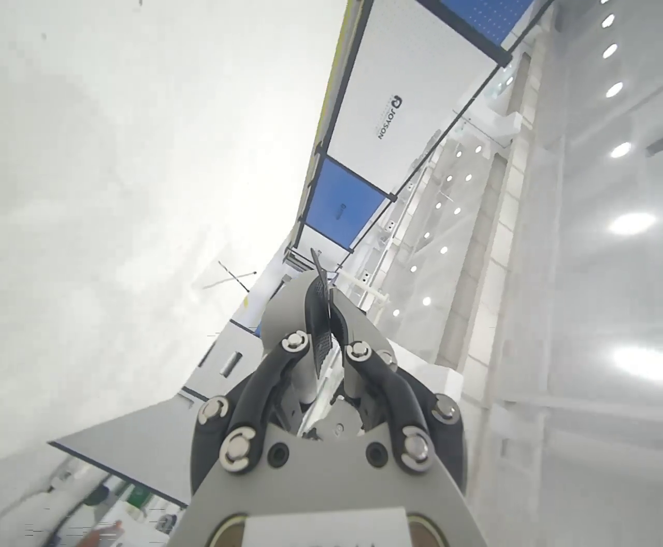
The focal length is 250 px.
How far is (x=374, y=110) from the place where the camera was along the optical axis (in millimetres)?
2091

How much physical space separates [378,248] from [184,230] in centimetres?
531.7

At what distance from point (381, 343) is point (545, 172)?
6.122 m

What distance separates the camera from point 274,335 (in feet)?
0.341

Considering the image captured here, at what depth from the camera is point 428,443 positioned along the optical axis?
60 mm

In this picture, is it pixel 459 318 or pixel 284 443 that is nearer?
pixel 284 443

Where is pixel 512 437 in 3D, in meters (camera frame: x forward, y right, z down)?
(3.224, 2.567, 2.081)

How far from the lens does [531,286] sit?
370.8 centimetres

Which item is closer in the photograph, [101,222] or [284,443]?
[284,443]

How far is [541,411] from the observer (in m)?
3.010

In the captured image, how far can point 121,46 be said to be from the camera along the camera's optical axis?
4.48 inches

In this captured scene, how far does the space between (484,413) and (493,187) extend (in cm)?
433.0

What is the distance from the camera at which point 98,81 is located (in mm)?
114

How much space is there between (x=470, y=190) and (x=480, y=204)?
657 millimetres

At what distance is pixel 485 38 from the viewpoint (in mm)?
1439

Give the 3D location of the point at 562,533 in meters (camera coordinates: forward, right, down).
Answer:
(2.315, 2.544, 2.666)

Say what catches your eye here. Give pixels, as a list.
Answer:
- zip tie (316, 259)

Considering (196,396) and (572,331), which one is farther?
(572,331)
